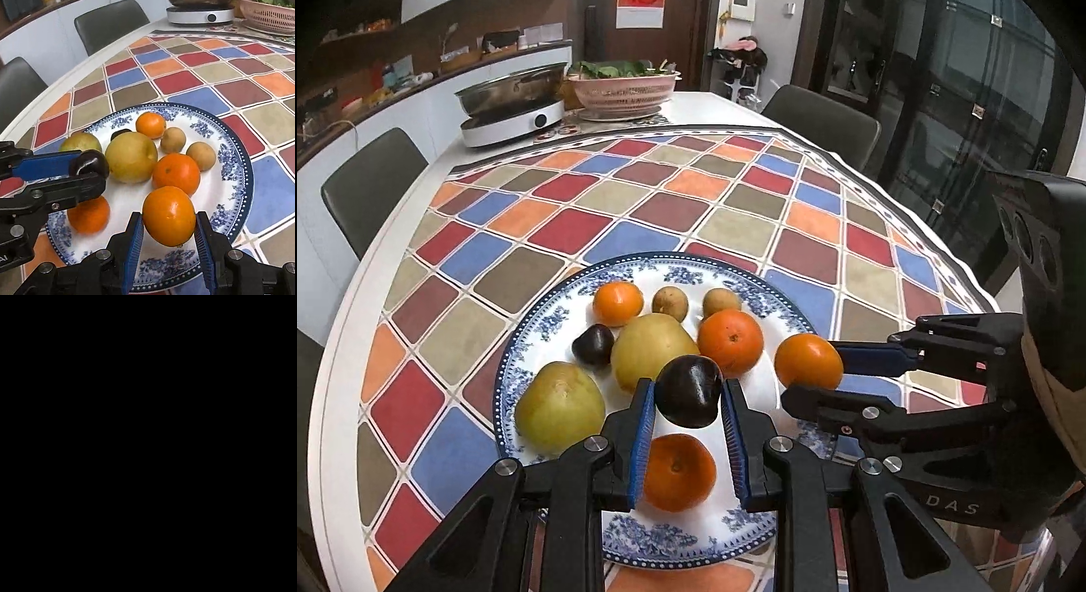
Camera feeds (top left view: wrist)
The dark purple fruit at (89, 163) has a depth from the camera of 129 mm.
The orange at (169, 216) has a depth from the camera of 101 mm.
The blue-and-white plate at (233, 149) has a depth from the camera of 180 mm.
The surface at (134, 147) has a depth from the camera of 170 mm.
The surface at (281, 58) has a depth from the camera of 325 mm.
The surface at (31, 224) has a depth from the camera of 79 mm.
